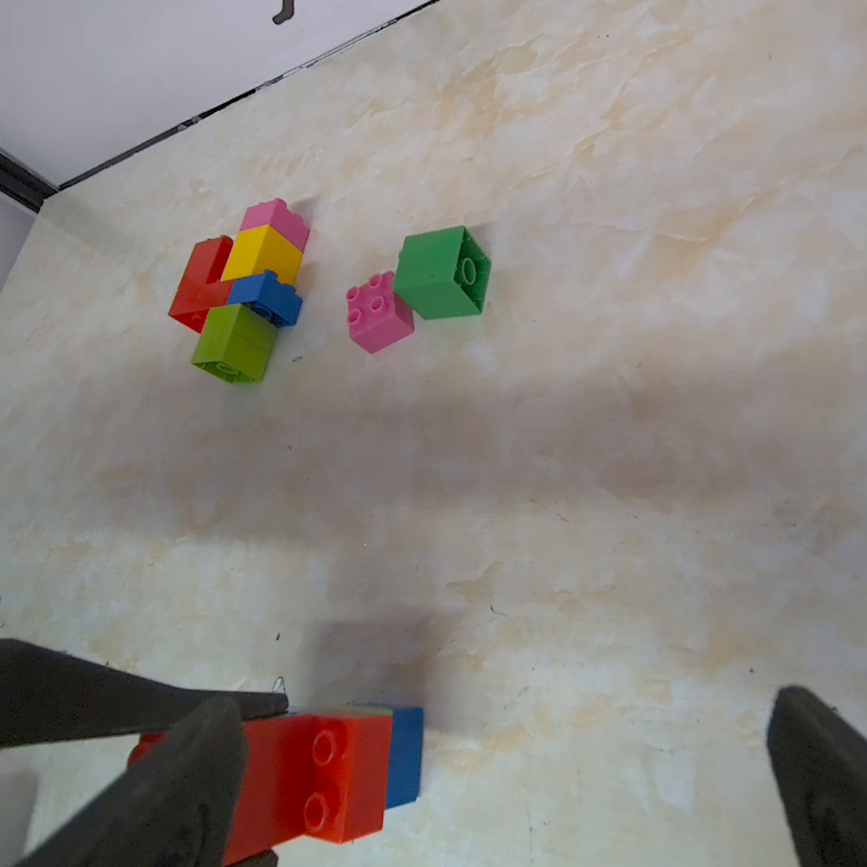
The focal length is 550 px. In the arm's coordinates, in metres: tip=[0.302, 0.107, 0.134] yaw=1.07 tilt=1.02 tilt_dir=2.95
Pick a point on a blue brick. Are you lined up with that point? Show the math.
Blue brick: at (406, 756)
Where the gripper would land if lowered straight down: (664, 727)
Offset right in the picture: about -0.102 m
Offset up in the picture: about -0.011 m
Picture right, in the arm's axes = (cos(yaw), sin(yaw)) = (cos(1.07), sin(1.07)) = (0.480, 0.877)
Picture up, in the arm's axes = (-sin(yaw), cos(yaw)) = (-0.877, 0.480)
Move = offset right * picture right + offset up * picture up = -0.102 * (0.480, 0.877) + (-0.011) * (-0.877, 0.480) = (-0.039, -0.095) m
Goal = tip + move = (0.302, 0.107) + (-0.039, -0.095) = (0.263, 0.012) m
Distance to move = sqrt((-0.039)^2 + (-0.095)^2) = 0.103 m
Lined up (within 0.02 m)? 0.103 >= 0.02, so no
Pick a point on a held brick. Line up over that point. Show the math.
Held brick: at (321, 777)
Where the gripper would land if lowered straight down: (664, 727)
Offset right in the picture: about -0.099 m
Offset up in the picture: about -0.014 m
Picture right, in the arm's axes = (cos(yaw), sin(yaw)) = (cos(1.07), sin(1.07)) = (0.480, 0.877)
Picture up, in the arm's axes = (-sin(yaw), cos(yaw)) = (-0.877, 0.480)
Move = offset right * picture right + offset up * picture up = -0.099 * (0.480, 0.877) + (-0.014) * (-0.877, 0.480) = (-0.035, -0.094) m
Goal = tip + move = (0.302, 0.107) + (-0.035, -0.094) = (0.267, 0.013) m
Distance to move = sqrt((-0.035)^2 + (-0.094)^2) = 0.100 m
Lined up before moving (within 0.02 m)? 0.100 >= 0.02, so no
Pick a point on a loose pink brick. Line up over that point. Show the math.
Loose pink brick: at (378, 309)
Where the gripper would land if lowered straight down: (664, 727)
Offset right in the picture: about -0.129 m
Offset up in the picture: about 0.192 m
Picture right, in the arm's axes = (cos(yaw), sin(yaw)) = (cos(1.07), sin(1.07)) = (0.480, 0.877)
Picture up, in the arm's axes = (-sin(yaw), cos(yaw)) = (-0.877, 0.480)
Move = offset right * picture right + offset up * picture up = -0.129 * (0.480, 0.877) + 0.192 * (-0.877, 0.480) = (-0.230, -0.021) m
Goal = tip + move = (0.302, 0.107) + (-0.230, -0.021) = (0.072, 0.086) m
Distance to move = sqrt((-0.230)^2 + (-0.021)^2) = 0.231 m
Lined up before moving (within 0.02 m)? 0.231 >= 0.02, so no
